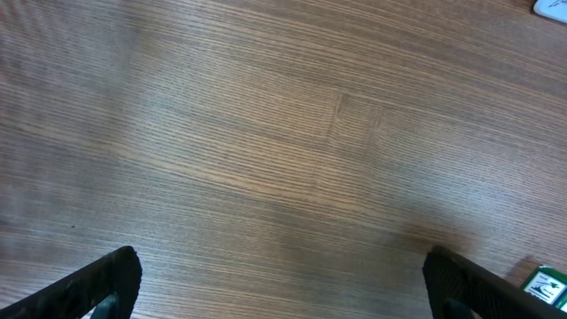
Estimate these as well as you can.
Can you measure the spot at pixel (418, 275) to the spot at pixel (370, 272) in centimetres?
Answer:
4.6 cm.
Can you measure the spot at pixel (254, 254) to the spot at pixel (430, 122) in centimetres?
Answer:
18.8 cm.
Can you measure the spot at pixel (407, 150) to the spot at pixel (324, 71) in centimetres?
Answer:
9.8 cm.
